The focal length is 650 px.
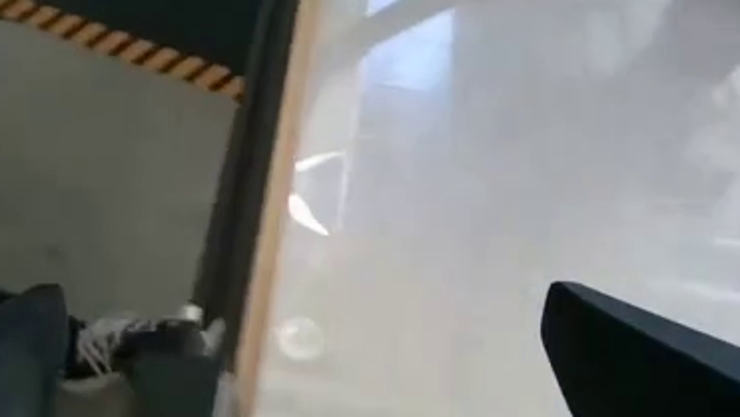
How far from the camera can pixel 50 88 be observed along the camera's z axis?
132.5 cm

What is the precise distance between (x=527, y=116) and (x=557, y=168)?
32mm

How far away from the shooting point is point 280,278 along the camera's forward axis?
0.814ft

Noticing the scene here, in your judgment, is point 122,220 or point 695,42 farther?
point 122,220

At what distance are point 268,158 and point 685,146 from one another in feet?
0.640

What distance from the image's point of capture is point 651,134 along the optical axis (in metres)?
0.329

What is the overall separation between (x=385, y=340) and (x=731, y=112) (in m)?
0.221

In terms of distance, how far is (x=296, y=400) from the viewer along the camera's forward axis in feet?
0.727

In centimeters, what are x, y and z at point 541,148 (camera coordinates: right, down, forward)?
(7.6, -2.7, 31.2)

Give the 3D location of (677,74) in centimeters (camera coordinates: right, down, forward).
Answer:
(15.3, -6.8, 35.8)

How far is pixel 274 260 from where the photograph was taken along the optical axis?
0.252 metres

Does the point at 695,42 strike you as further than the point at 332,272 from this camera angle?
Yes

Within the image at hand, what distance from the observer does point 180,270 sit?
3.759 feet

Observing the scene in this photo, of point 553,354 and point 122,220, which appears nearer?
point 553,354

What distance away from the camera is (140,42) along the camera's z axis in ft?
4.682

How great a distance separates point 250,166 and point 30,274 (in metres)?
0.987

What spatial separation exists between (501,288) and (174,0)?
4.826ft

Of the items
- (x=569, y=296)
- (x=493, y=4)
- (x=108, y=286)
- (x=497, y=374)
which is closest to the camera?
(x=569, y=296)

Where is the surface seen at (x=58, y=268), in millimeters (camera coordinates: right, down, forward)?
(-563, 109, 1100)

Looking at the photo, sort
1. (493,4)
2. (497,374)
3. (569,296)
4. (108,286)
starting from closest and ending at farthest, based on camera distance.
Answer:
(569,296) → (497,374) → (493,4) → (108,286)

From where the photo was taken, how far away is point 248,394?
0.721 feet

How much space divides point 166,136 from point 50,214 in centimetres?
28.6

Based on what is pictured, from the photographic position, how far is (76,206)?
3.859 feet
